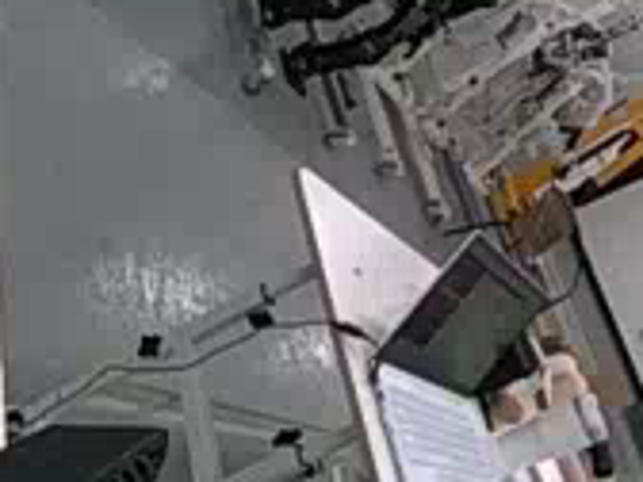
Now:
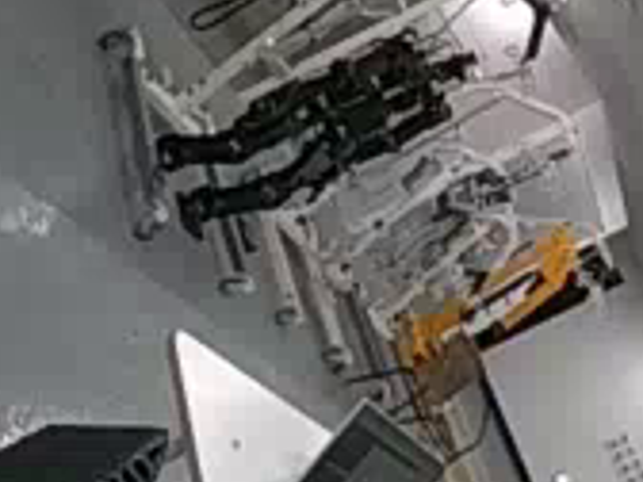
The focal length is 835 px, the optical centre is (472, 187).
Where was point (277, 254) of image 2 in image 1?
[376, 109]
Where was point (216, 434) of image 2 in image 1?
[340, 262]
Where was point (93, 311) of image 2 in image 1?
[212, 161]
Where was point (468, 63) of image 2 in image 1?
out of view
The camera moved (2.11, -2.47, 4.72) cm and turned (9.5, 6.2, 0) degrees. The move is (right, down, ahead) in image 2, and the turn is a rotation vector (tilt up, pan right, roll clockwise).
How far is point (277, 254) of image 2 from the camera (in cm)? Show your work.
Same point in image 1: (376, 109)
Lens distortion: small
With the camera's turn undone = (376, 109) rotated by (-9.5, -6.2, 0) degrees = (283, 248)
Parallax in x = 283 - 277 = 6 px, too small to triangulate
Depth by eye ≈ 432.1 cm
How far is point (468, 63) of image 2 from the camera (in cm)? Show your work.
Same point in image 1: out of view, so can't triangulate
Depth by eye ≈ 338.8 cm
